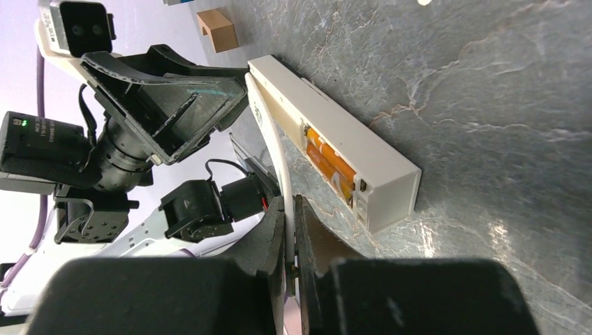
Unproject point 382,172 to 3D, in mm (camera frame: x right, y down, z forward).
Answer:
(33, 2, 112)

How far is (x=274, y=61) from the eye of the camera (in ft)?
0.69

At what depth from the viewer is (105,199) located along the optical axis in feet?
1.04

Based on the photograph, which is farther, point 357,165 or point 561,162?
point 357,165

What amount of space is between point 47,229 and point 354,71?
391 mm

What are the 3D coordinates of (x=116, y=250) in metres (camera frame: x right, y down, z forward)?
(-0.263, 0.121, 0.442)

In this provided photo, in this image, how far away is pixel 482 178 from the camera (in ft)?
0.30

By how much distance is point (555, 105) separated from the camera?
65 mm

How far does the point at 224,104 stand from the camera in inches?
8.59

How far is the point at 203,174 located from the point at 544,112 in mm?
750

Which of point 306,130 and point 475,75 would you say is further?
point 306,130

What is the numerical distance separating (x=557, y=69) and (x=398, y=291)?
63 millimetres

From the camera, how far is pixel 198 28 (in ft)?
1.98

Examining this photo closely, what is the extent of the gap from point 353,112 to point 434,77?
0.06 m

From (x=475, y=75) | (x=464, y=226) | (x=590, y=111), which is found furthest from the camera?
(x=464, y=226)

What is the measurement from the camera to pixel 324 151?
137 mm

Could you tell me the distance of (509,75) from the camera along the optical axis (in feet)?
0.24
